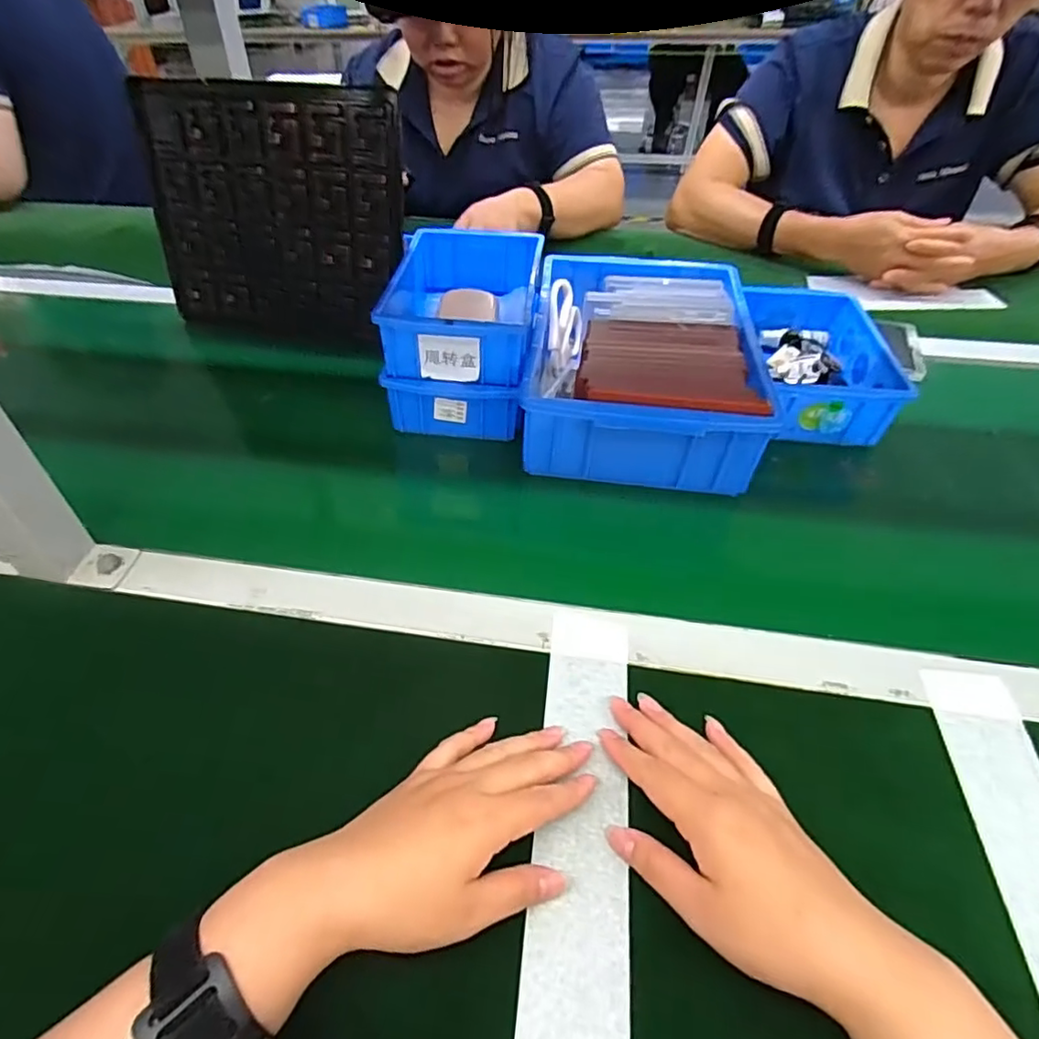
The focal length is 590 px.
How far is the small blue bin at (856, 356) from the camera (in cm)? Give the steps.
Edges: (745, 287), (875, 444)
Real size ≈ 20.9 cm
Size in pixels = √((875 - 745)² + (444 - 287)²) = 204 px
Depth = focal length × real size / size in pixels = 590 × 20.9 / 204 = 60.4 cm
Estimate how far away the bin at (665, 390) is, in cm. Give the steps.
Edges: (522, 401), (775, 401)
Real size ≈ 25.2 cm
Size in pixels = 775 - 522 = 253 px
Depth = focal length × real size / size in pixels = 590 × 25.2 / 253 = 58.8 cm
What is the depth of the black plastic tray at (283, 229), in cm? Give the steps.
Edges: (153, 213), (402, 213)
Real size ≈ 27.5 cm
Size in pixels = 402 - 153 = 249 px
Depth = focal length × real size / size in pixels = 590 × 27.5 / 249 = 65.2 cm
